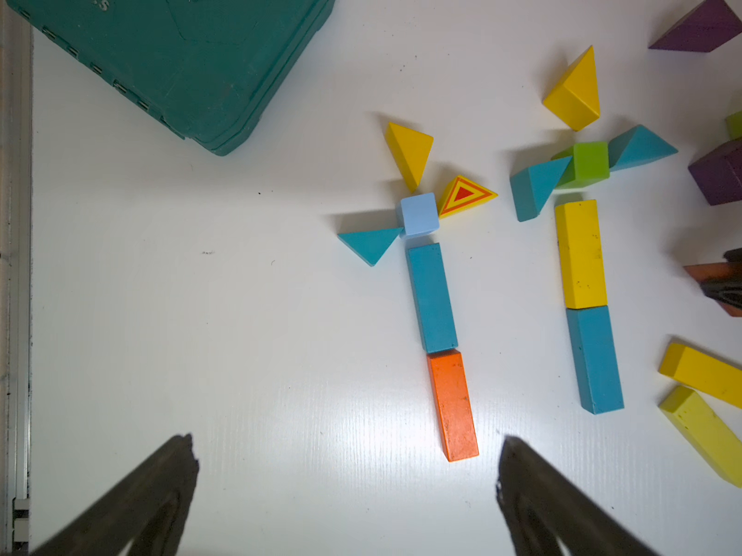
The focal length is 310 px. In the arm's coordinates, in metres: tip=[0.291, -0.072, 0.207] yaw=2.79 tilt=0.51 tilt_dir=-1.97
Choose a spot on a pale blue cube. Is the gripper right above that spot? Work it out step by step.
Pale blue cube: pixel (418, 215)
Going straight down, the gripper lands at: (341, 344)
Gap right in the image ~ 0.066 m
Gap up in the image ~ 0.107 m
Image right, in the arm's axes = (cos(yaw), sin(yaw)) = (cos(2.79), sin(2.79)) = (-0.939, 0.344)
Image up, in the arm's axes = (-sin(yaw), cos(yaw)) = (-0.344, -0.939)
Move = gap right * image right + gap up * image up = 0.066 * (-0.939, 0.344) + 0.107 * (-0.344, -0.939) = (-0.099, -0.078) m
Target = tip + move = (0.291, -0.072) + (-0.099, -0.078) = (0.192, -0.150) m
Length of the move = sqrt((-0.099)**2 + (-0.078)**2) = 0.126 m
Lined up (within 0.02 m)? 0.126 >= 0.02, so no
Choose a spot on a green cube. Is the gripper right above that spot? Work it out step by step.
Green cube: pixel (590, 161)
Going straight down, the gripper lands at: (341, 344)
Gap right in the image ~ 0.212 m
Gap up in the image ~ 0.150 m
Image right, in the arm's axes = (cos(yaw), sin(yaw)) = (cos(2.79), sin(2.79)) = (-0.939, 0.344)
Image up, in the arm's axes = (-sin(yaw), cos(yaw)) = (-0.344, -0.939)
Move = gap right * image right + gap up * image up = 0.212 * (-0.939, 0.344) + 0.150 * (-0.344, -0.939) = (-0.251, -0.068) m
Target = tip + move = (0.291, -0.072) + (-0.251, -0.068) = (0.040, -0.140) m
Length of the move = sqrt((-0.251)**2 + (-0.068)**2) = 0.260 m
Lined up (within 0.02 m)? 0.260 >= 0.02, so no
